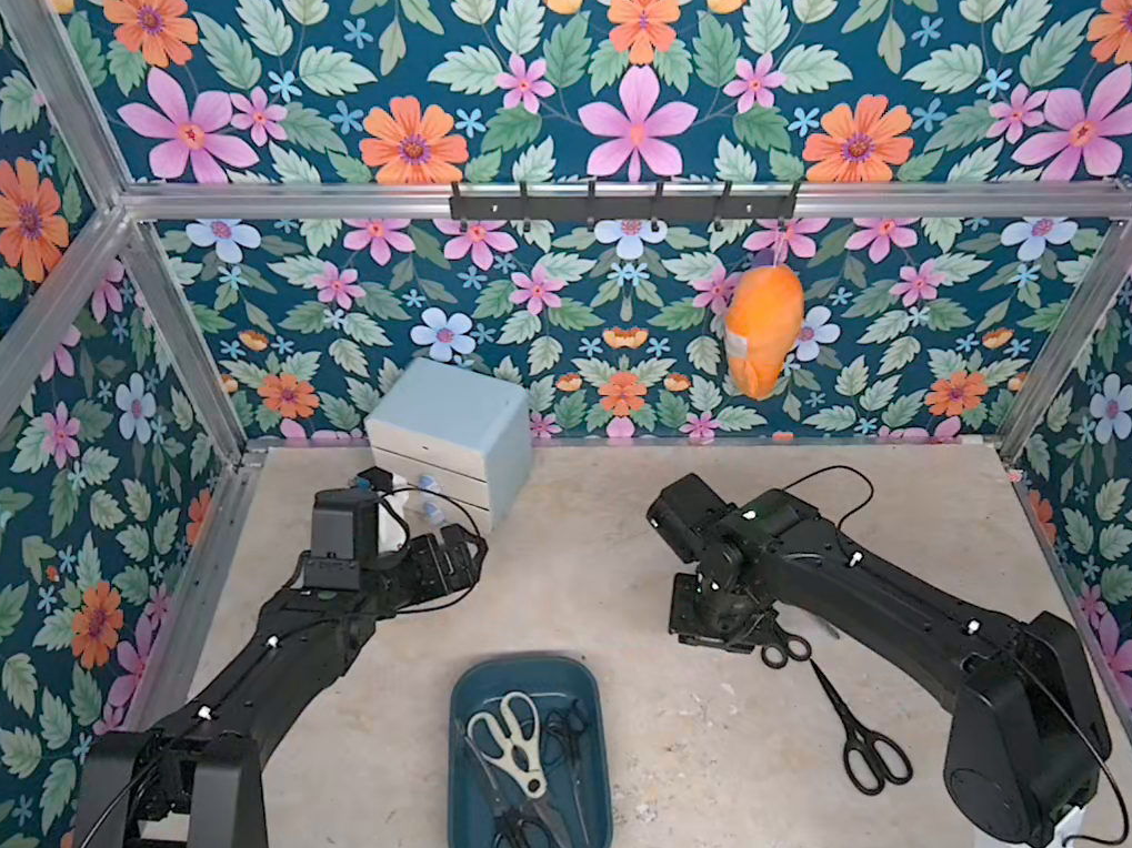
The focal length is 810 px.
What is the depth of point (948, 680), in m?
0.521
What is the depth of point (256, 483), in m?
1.196
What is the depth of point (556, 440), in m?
1.261
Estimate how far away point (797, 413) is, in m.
1.229
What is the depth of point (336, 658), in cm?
63.8
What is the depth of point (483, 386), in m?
1.076
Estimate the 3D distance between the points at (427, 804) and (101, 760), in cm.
47.7
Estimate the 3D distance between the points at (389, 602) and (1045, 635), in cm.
54.5
